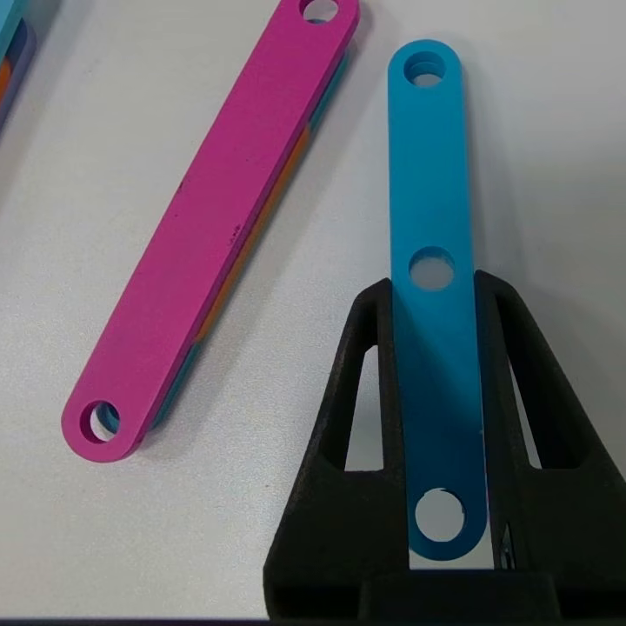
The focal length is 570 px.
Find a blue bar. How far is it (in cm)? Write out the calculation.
Location: (424, 165)
Edge pixels: (393, 302), (474, 298)
Apparent size = √((474 - 393)² + (302 - 298)²) = 81 px
Real size ≈ 1.7 cm
Distance = focal length × real size / apparent size = 570 × 1.7 / 81 = 12.0 cm
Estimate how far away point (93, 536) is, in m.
0.136
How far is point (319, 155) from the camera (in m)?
0.145
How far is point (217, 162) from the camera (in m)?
0.134
